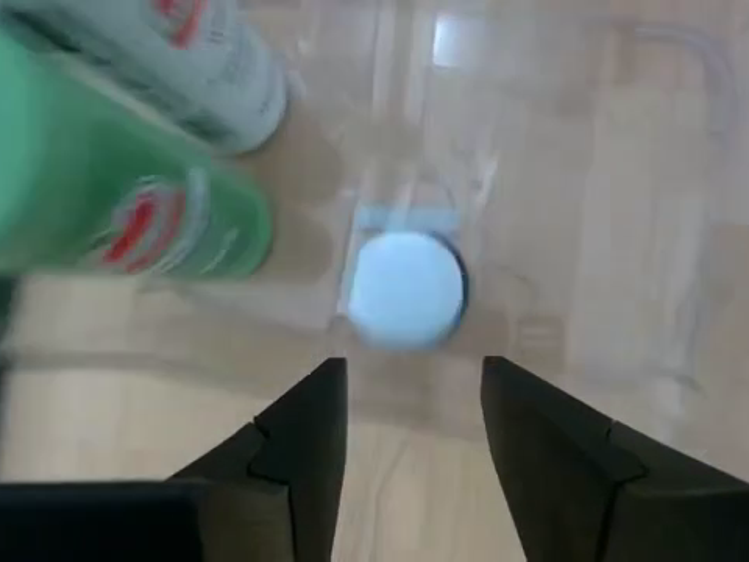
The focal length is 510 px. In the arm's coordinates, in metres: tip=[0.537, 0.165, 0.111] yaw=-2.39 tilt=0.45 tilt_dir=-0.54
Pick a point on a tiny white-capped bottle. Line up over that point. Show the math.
Tiny white-capped bottle: pixel (406, 292)
Going straight down, the gripper lands at: (422, 354)
Error right in the image ≈ 0.000 m
Error up in the image ≈ 0.018 m
Image right, in the arm's axes = (cos(yaw), sin(yaw)) = (cos(-2.39), sin(-2.39)) = (-0.731, -0.683)
Image up, in the arm's axes = (-sin(yaw), cos(yaw)) = (0.683, -0.731)
Move = error right * image right + error up * image up = 0.000 * (-0.731, -0.683) + 0.018 * (0.683, -0.731) = (0.012, -0.013) m
Target = tip + move = (0.537, 0.165) + (0.012, -0.013) = (0.549, 0.152) m
Distance to move = sqrt(0.012^2 + (-0.013)^2) = 0.018 m
Lined up already (within 0.02 m)? 0.018 < 0.02, so yes
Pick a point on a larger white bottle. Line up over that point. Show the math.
Larger white bottle: pixel (197, 71)
Going straight down, the gripper lands at: (422, 354)
Error right in the image ≈ -0.062 m
Error up in the image ≈ 0.085 m
Image right, in the arm's axes = (cos(yaw), sin(yaw)) = (cos(-2.39), sin(-2.39)) = (-0.731, -0.683)
Image up, in the arm's axes = (-sin(yaw), cos(yaw)) = (0.683, -0.731)
Move = error right * image right + error up * image up = -0.062 * (-0.731, -0.683) + 0.085 * (0.683, -0.731) = (0.103, -0.020) m
Target = tip + move = (0.537, 0.165) + (0.103, -0.020) = (0.640, 0.145) m
Distance to move = sqrt(0.103^2 + (-0.020)^2) = 0.105 m
Lined up already (within 0.02 m)? 0.105 >= 0.02, so no
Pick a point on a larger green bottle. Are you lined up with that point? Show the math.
Larger green bottle: pixel (66, 205)
Going straight down, the gripper lands at: (422, 354)
Error right in the image ≈ -0.062 m
Error up in the image ≈ 0.033 m
Image right, in the arm's axes = (cos(yaw), sin(yaw)) = (cos(-2.39), sin(-2.39)) = (-0.731, -0.683)
Image up, in the arm's axes = (-sin(yaw), cos(yaw)) = (0.683, -0.731)
Move = error right * image right + error up * image up = -0.062 * (-0.731, -0.683) + 0.033 * (0.683, -0.731) = (0.068, 0.018) m
Target = tip + move = (0.537, 0.165) + (0.068, 0.018) = (0.605, 0.183) m
Distance to move = sqrt(0.068^2 + 0.018^2) = 0.070 m
Lined up (within 0.02 m)? 0.070 >= 0.02, so no
